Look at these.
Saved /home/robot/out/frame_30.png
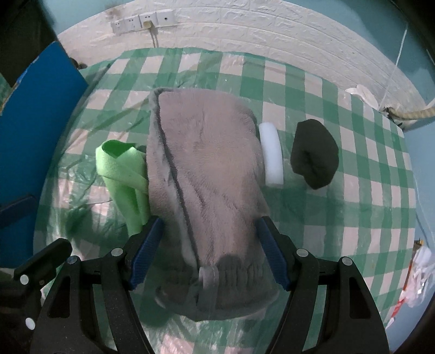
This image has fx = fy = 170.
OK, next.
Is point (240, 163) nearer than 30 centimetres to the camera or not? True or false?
true
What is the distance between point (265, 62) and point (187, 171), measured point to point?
19.0 centimetres
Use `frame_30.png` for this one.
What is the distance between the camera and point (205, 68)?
18.9 centimetres
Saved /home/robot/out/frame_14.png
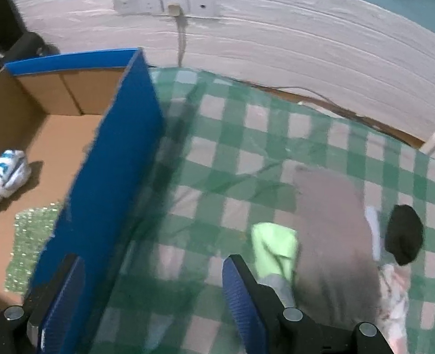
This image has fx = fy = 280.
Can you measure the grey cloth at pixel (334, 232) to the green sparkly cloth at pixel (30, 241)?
32.4 centimetres
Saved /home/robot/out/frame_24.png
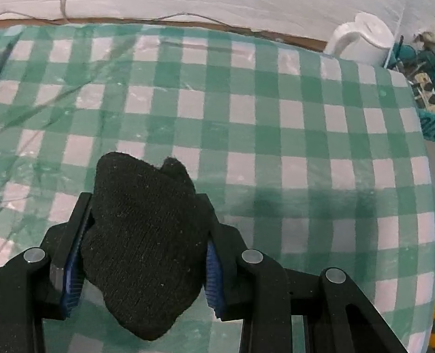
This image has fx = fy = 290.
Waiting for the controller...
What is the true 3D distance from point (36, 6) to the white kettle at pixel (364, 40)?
101.1 centimetres
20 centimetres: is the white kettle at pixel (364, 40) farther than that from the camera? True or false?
true
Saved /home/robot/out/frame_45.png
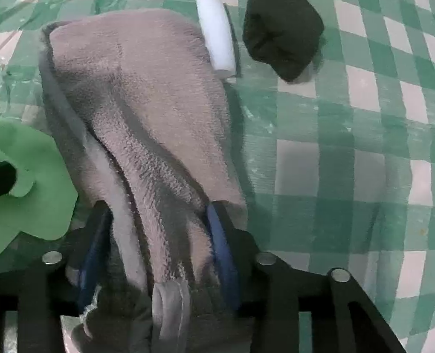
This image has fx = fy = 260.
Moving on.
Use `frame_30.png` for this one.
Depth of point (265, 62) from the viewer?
18.4 centimetres
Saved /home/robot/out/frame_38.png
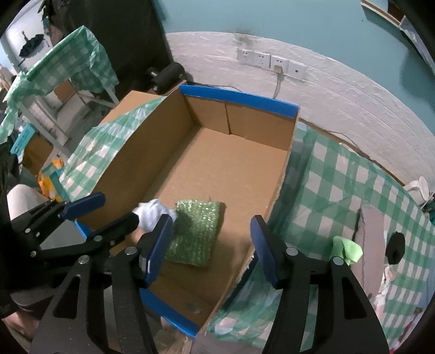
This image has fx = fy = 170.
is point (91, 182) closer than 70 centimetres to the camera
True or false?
true
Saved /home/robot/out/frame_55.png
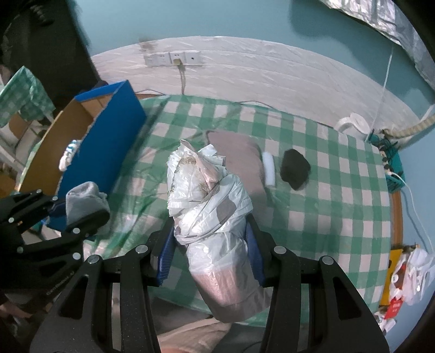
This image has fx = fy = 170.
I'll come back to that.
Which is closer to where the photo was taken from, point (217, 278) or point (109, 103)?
point (217, 278)
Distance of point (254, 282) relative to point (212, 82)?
88.3 centimetres
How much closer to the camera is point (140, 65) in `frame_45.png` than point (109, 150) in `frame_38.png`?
28.1 centimetres
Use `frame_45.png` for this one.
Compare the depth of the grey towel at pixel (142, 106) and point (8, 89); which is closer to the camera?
the grey towel at pixel (142, 106)
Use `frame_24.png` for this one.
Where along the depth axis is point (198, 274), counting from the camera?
9.3 centimetres
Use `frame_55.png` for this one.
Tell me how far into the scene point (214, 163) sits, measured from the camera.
11.3 centimetres
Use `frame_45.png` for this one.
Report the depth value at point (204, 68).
13.6 centimetres
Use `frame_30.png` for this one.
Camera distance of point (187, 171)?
12.1 centimetres
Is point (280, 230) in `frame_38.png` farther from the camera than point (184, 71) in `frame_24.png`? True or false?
false
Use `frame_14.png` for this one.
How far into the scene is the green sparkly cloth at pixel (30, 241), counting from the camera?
24.8 centimetres
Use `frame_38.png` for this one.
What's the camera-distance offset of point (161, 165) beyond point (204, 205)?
5.8 centimetres
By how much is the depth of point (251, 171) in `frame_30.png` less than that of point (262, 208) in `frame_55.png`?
10.3 centimetres
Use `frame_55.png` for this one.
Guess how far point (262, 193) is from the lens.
23.8 centimetres
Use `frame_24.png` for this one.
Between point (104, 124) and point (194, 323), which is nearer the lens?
point (194, 323)
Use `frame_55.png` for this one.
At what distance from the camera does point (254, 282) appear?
9.5 centimetres
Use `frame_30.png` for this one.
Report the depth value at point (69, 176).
14.6 centimetres
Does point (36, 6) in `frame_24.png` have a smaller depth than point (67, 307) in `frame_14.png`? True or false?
false
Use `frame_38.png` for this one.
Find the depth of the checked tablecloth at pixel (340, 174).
25.6 centimetres
